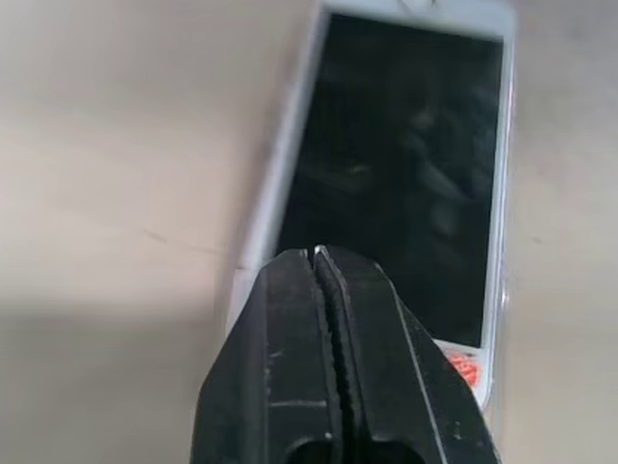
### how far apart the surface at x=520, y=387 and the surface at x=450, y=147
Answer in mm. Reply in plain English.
Straight line: 66 mm.

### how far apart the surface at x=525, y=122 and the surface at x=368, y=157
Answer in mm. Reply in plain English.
Straight line: 50 mm.

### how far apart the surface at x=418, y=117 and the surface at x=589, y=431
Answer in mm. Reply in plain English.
Straight line: 90 mm.

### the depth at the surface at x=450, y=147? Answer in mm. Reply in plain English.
That's 163 mm.

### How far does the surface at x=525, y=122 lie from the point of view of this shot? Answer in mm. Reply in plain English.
Its depth is about 173 mm.

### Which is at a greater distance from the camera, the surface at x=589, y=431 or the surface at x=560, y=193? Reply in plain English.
the surface at x=560, y=193

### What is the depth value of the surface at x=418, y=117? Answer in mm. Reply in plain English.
The depth is 166 mm.

